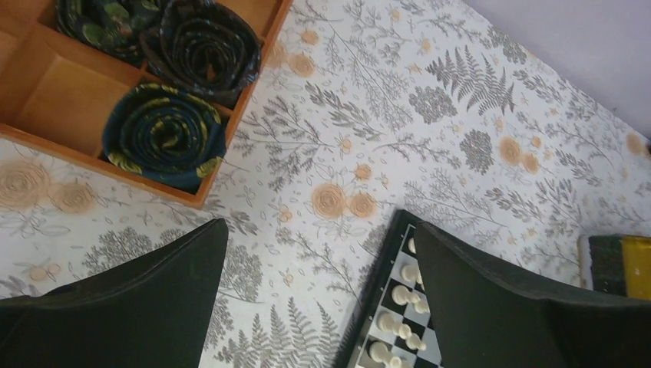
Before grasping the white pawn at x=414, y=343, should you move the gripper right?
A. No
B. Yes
B.
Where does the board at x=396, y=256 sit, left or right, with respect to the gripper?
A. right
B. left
A.
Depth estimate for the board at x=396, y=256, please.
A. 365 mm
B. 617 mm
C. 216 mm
A.
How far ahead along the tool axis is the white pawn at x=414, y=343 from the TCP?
16 mm
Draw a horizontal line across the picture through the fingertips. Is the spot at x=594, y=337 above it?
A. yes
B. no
B.
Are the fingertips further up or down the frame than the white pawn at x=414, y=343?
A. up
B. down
A.
